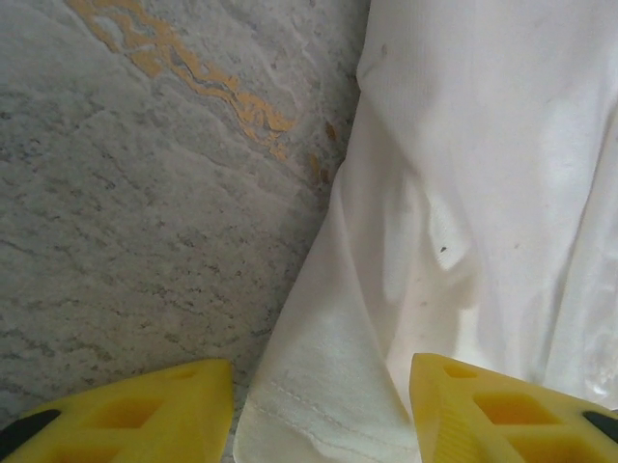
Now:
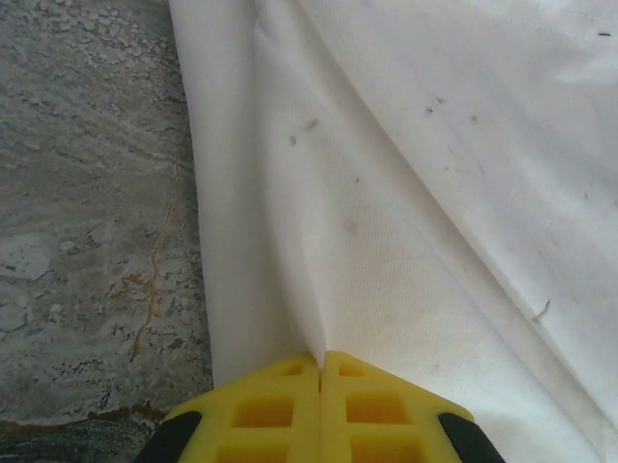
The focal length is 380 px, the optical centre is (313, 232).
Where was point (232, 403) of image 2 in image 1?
on the gripper
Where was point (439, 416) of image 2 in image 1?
on the gripper
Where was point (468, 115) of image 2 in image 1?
out of view
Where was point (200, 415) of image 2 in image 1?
on the gripper
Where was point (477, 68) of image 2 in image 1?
out of view
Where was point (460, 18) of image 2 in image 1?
out of view
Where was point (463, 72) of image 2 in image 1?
out of view
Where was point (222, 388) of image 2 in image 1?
on the gripper
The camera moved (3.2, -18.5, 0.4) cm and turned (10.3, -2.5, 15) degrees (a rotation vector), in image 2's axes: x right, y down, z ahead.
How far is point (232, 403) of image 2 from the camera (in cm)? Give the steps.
In image 1: it moves with the camera, so can't triangulate
Depth ≈ 6.7 cm
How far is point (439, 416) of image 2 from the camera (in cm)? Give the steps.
In image 1: it moves with the camera, so can't triangulate
Depth ≈ 6.2 cm
